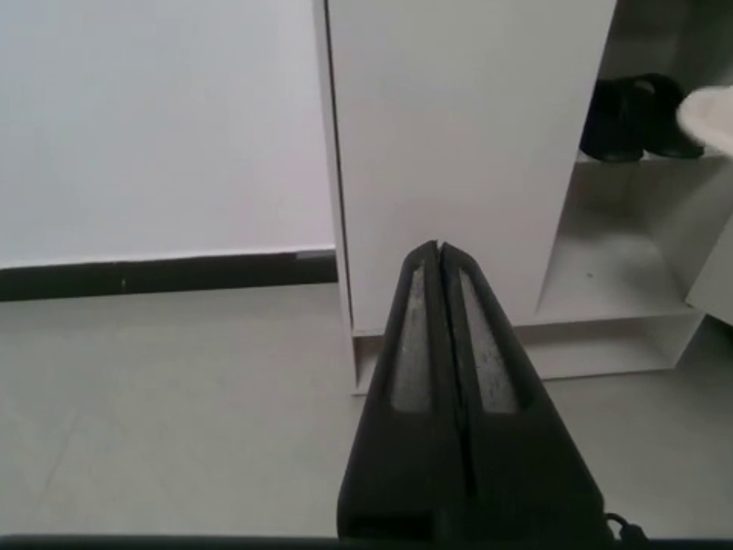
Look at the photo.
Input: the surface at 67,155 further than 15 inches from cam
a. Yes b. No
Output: a
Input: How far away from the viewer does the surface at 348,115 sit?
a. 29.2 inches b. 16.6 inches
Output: b
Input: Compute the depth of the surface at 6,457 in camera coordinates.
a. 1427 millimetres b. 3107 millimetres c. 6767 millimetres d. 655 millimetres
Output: d
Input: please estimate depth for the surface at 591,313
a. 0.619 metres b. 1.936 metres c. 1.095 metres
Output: a
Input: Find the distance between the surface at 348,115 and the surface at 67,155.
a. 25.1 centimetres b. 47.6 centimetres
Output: b
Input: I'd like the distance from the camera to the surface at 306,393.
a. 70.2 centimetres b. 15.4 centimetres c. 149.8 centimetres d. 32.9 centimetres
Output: a
